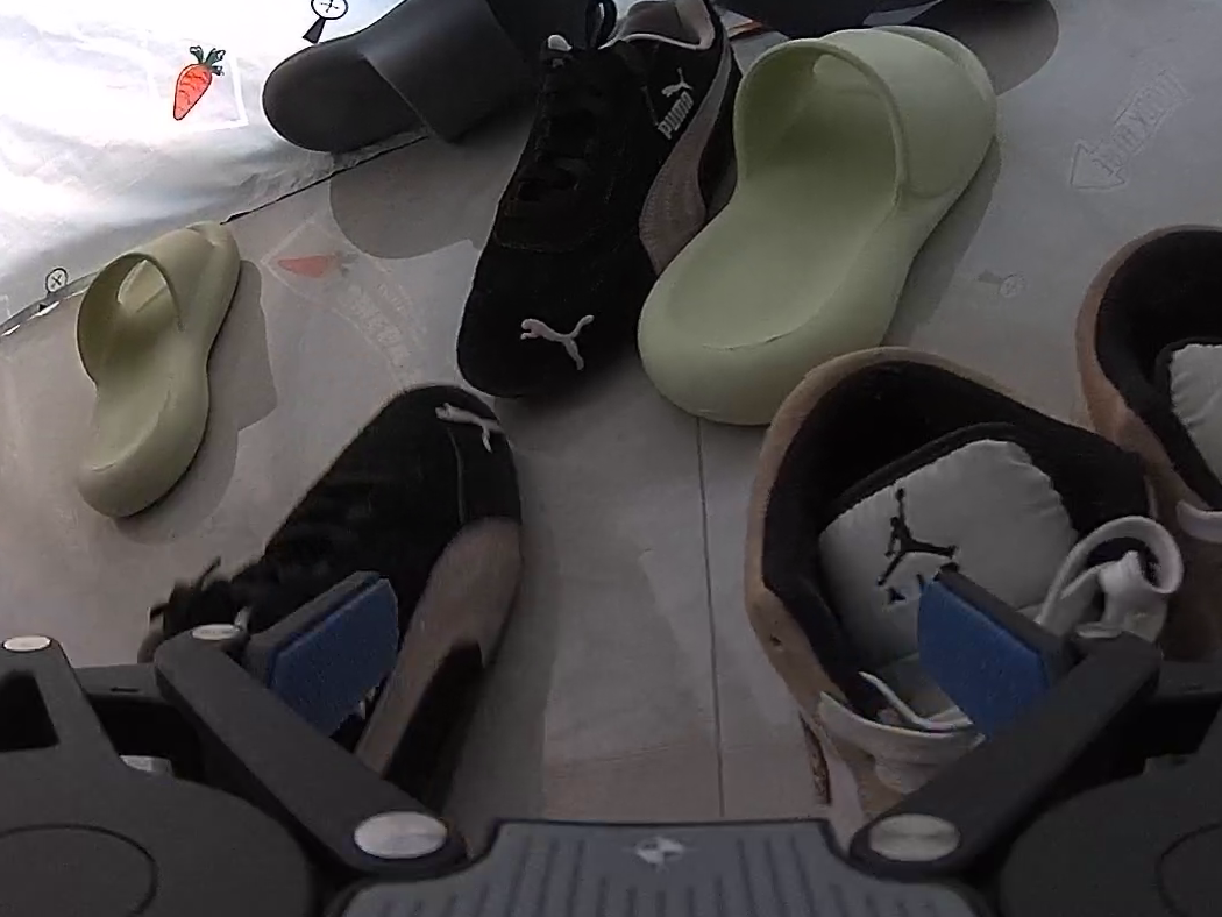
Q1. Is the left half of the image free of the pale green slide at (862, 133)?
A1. Yes.

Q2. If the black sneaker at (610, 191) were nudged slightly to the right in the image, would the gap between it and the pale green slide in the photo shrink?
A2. Yes.

